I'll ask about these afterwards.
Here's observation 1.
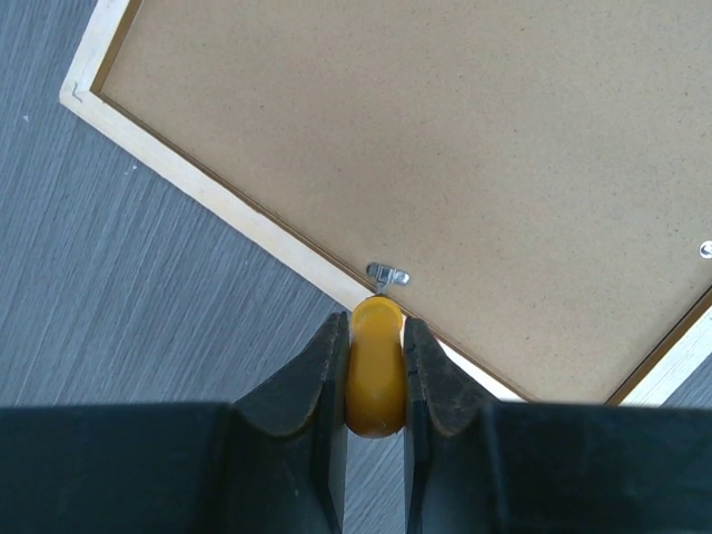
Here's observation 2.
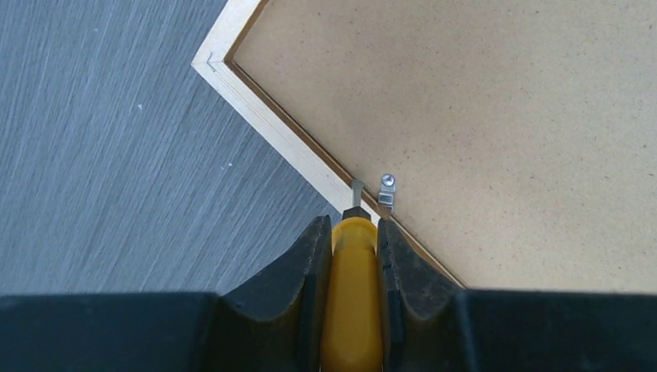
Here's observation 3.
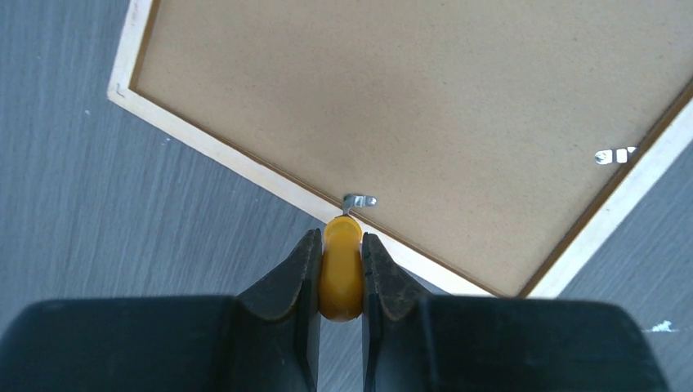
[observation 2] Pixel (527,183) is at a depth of 19cm.
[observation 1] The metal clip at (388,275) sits 24cm from the camera.
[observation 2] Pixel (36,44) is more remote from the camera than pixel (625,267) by 10cm.
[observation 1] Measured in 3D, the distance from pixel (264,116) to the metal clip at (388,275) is 10cm.
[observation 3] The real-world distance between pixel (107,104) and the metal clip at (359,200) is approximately 21cm.
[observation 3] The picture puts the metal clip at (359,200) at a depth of 24cm.
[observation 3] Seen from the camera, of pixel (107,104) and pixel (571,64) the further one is pixel (107,104).
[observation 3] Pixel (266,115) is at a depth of 24cm.
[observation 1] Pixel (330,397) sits 9cm from the camera.
